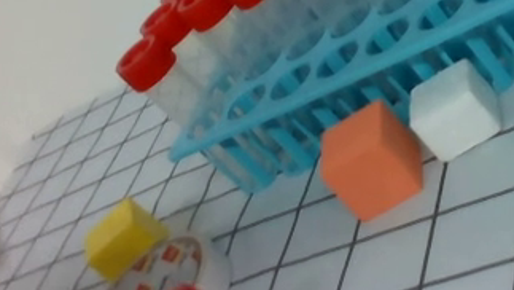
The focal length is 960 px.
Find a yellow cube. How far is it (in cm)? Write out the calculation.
Pixel: (126, 233)
Endpoints: (91, 268), (149, 214)
Apparent span = sqrt((149 - 91)^2 + (268 - 214)^2) = 79 px
Actual span: about 4.0 cm
Distance from the camera = focal length * actual span / apparent span = 960 * 4.0 / 79 = 48.6 cm
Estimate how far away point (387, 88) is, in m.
0.46
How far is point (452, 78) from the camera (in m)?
0.43
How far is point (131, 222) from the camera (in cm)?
51.0
